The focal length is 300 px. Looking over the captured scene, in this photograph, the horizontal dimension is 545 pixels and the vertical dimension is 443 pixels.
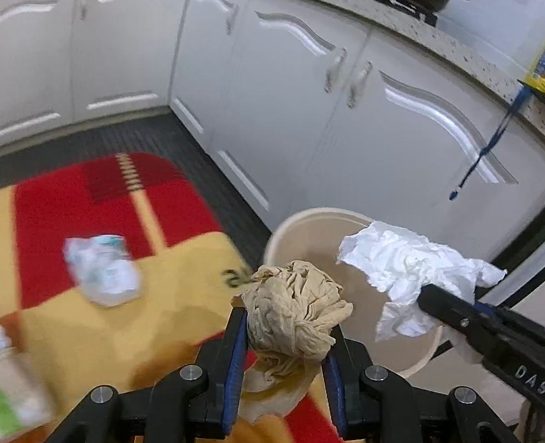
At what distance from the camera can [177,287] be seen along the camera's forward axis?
21.5cm

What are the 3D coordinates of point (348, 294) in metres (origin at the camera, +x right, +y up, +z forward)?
(0.143, -0.137, 0.538)

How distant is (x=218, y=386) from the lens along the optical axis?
7.2 cm

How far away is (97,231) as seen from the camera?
226 millimetres

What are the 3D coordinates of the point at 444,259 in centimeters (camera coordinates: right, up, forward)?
(12.0, -2.4, 18.2)

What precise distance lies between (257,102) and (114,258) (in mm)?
722

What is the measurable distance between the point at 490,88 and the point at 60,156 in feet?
4.41

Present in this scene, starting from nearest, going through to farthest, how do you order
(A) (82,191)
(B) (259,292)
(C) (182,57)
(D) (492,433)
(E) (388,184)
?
(D) (492,433)
(B) (259,292)
(A) (82,191)
(E) (388,184)
(C) (182,57)

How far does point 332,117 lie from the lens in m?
0.62

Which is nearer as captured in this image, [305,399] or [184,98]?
[305,399]

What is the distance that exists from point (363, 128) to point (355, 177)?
10.8cm

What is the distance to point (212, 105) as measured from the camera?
1.00m

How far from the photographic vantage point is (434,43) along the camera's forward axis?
0.37 metres

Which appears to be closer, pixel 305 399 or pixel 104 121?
pixel 305 399

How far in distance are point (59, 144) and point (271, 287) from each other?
52.82 inches

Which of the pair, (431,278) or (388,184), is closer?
(431,278)

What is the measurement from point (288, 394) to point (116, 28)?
129.9cm

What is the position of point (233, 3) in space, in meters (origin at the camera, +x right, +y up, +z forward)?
(-0.129, 0.694, 0.754)

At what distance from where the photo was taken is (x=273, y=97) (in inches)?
29.51

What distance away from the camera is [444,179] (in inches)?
18.10

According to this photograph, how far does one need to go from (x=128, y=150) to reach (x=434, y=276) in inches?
47.38

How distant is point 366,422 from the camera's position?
5.9 cm

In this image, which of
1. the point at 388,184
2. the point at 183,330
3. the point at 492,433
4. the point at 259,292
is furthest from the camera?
the point at 388,184
